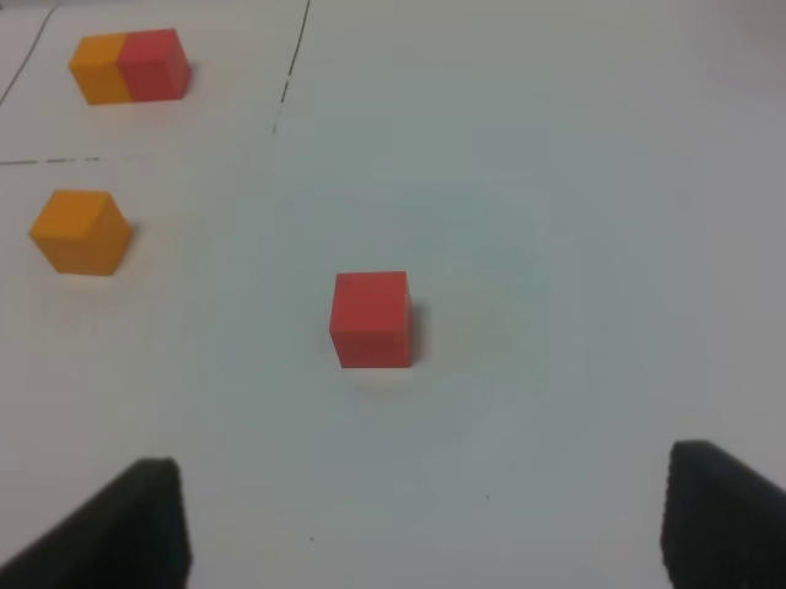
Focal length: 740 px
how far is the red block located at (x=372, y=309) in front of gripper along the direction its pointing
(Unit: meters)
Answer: 0.27
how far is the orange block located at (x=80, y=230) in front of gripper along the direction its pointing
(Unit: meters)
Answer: 0.35
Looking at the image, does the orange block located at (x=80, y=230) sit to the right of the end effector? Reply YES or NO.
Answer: NO
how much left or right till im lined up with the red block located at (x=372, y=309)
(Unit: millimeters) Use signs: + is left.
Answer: +13
